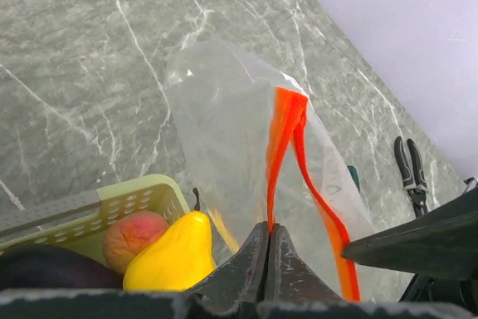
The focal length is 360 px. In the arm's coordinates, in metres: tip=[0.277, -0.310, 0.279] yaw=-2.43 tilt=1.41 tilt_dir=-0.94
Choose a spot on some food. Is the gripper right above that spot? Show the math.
Food: pixel (138, 228)
Going straight down, the gripper lands at: (156, 318)
Gap right in the picture: about -0.039 m
Gap up in the picture: about 0.062 m
Picture right, in the arm's axes = (cos(yaw), sin(yaw)) = (cos(-2.43), sin(-2.43)) = (-0.757, -0.653)
Picture up, in the arm's axes = (-sin(yaw), cos(yaw)) = (0.653, -0.757)
Move = gap right * picture right + gap up * picture up = -0.039 * (-0.757, -0.653) + 0.062 * (0.653, -0.757) = (0.070, -0.021) m
Target = tip + move = (0.277, -0.310) + (0.070, -0.021) = (0.347, -0.331) m
Distance to move = sqrt(0.070^2 + (-0.021)^2) = 0.073 m
Lined up (within 0.02 m)? 0.073 >= 0.02, so no
